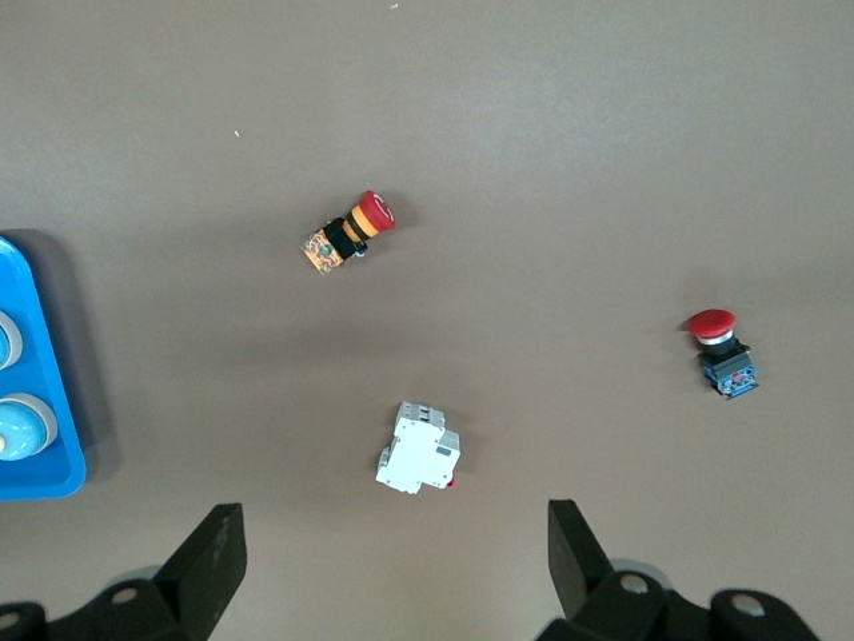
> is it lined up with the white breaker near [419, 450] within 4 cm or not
no
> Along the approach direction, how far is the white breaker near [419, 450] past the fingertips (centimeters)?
31.3
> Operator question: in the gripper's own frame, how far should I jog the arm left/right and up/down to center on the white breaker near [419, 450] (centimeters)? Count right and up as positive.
0.4, -9.7
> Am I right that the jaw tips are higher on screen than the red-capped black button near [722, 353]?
no
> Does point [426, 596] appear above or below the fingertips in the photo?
below
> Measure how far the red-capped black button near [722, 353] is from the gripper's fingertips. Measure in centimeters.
40.4
